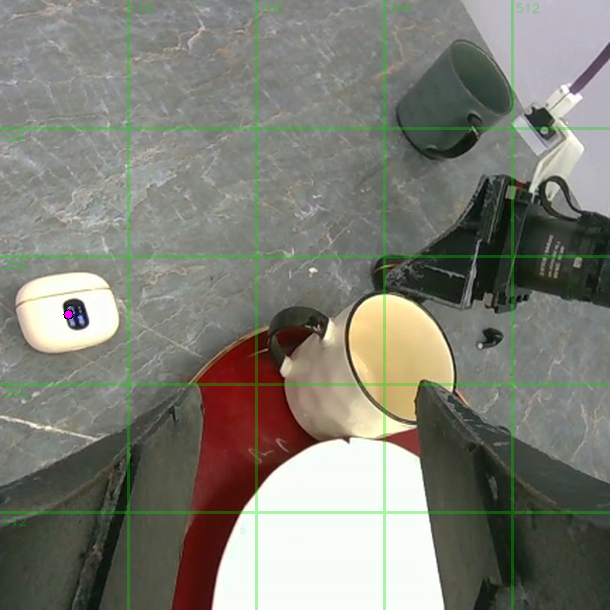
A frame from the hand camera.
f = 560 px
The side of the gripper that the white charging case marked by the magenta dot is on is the left.
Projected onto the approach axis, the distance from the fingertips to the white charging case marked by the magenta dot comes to 12.2cm.
